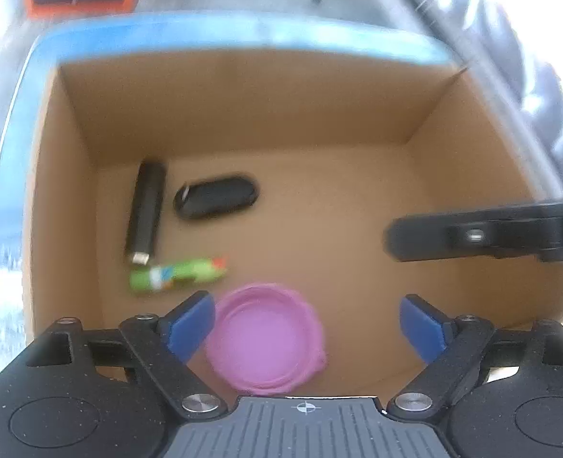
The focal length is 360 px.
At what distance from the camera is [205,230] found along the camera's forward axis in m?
0.254

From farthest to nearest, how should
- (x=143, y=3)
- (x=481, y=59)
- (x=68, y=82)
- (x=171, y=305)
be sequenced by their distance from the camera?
(x=143, y=3), (x=481, y=59), (x=171, y=305), (x=68, y=82)

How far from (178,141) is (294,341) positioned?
0.536 feet

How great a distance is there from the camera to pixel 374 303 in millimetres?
261

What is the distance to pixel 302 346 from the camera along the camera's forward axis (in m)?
0.210

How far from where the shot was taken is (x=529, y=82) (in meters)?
0.426

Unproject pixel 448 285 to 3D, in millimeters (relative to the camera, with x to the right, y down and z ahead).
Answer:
(140, 49, 279)

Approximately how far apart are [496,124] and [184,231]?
0.807 ft

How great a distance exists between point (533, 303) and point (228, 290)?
0.221m

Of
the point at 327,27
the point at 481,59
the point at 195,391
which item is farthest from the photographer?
the point at 481,59

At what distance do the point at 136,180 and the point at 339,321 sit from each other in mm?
175

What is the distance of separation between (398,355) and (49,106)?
0.898ft

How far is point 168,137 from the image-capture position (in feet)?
0.811

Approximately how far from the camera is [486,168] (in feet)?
0.812

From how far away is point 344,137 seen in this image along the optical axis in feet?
0.996

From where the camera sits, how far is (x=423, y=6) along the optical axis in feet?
2.066

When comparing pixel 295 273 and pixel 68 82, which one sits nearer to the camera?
pixel 68 82

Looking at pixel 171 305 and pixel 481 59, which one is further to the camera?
pixel 481 59

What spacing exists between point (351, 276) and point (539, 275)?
0.142 m

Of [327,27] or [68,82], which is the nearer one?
[68,82]

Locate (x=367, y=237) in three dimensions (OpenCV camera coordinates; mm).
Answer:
(68, 7, 283)

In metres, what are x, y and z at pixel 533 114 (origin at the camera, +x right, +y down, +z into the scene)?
(0.373, -0.170, 0.421)

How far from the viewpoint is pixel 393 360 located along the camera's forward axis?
24.3 centimetres
